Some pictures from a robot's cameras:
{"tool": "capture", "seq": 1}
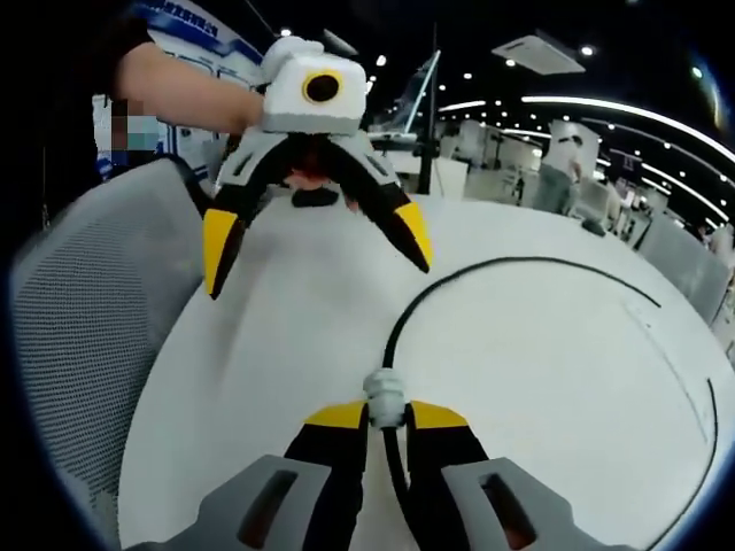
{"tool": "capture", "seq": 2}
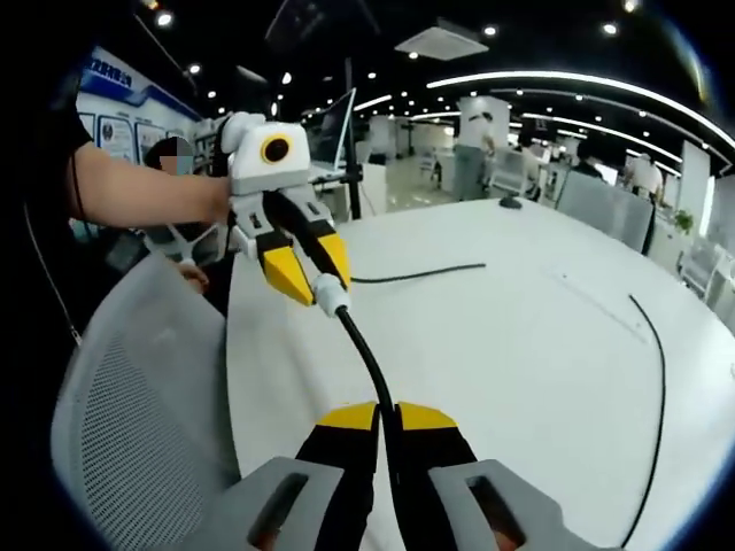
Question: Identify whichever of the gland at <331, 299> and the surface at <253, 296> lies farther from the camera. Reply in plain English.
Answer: Looks like the surface at <253, 296>.

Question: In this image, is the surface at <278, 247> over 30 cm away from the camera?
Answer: Nope.

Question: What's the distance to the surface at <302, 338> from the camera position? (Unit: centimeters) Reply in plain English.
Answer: The depth is 31 cm.

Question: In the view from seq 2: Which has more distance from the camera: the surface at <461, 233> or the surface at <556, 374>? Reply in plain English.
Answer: The surface at <461, 233>, it's more distant.

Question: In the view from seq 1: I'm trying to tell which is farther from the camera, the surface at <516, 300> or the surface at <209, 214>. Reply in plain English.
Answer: That's the surface at <516, 300>.

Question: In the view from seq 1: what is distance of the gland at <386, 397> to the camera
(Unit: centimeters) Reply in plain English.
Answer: 11 cm from the camera.

